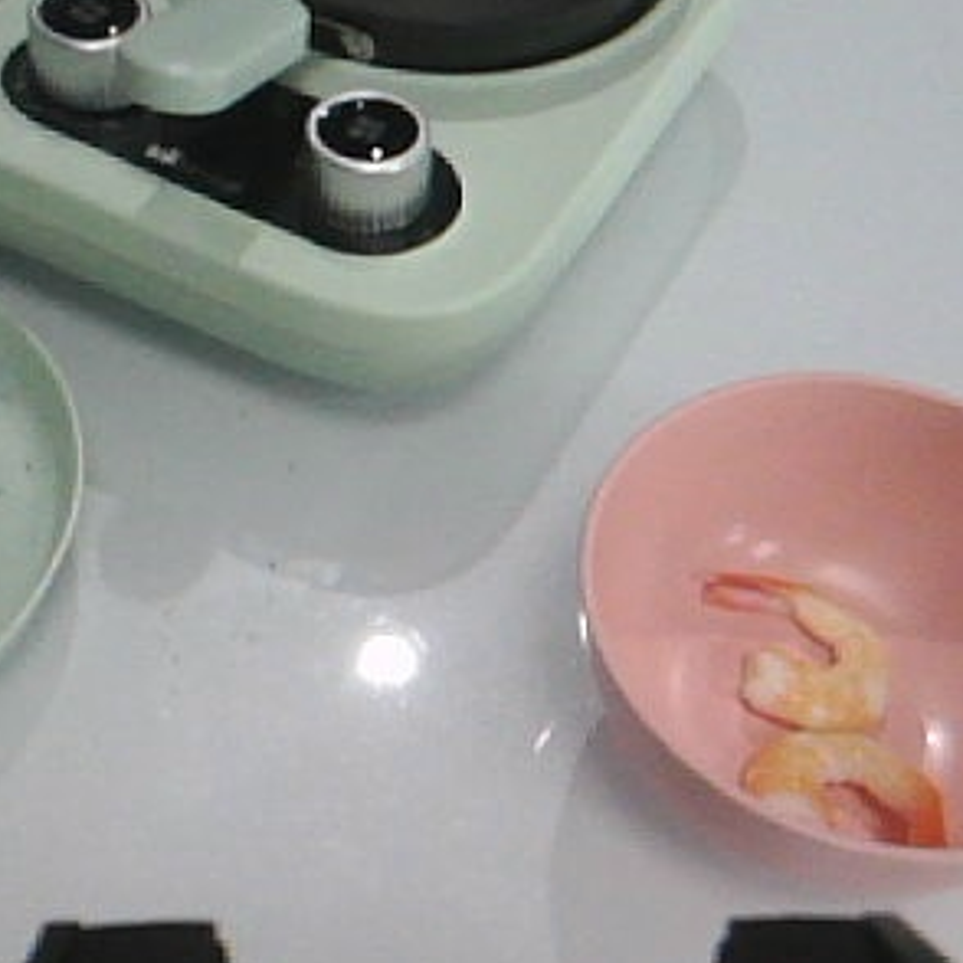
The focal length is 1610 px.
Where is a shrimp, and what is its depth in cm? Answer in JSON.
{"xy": [843, 774], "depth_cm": 38.7}
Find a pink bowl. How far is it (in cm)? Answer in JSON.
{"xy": [922, 512], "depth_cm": 41.1}
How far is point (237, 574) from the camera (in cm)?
42.5
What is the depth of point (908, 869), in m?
0.327
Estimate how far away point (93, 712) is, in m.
0.398
